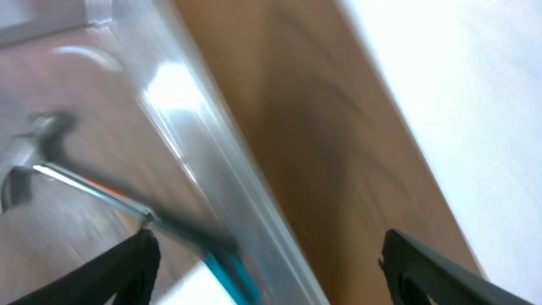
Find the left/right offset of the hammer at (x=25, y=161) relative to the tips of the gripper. 172 millimeters left
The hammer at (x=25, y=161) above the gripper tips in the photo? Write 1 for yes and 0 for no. 1
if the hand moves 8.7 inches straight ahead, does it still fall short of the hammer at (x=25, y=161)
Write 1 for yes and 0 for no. 0
